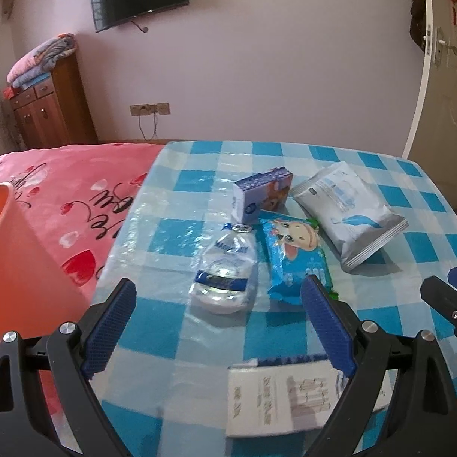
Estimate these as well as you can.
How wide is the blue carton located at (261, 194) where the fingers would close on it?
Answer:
about 4.5 centimeters
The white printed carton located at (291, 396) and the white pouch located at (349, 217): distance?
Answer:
about 19.5 centimeters
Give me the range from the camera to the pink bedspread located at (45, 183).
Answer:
about 58.8 centimeters
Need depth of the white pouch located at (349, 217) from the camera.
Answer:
about 23.0 centimeters
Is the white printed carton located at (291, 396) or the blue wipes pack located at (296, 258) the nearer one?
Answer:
the white printed carton
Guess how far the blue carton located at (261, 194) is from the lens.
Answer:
about 24.8 centimeters
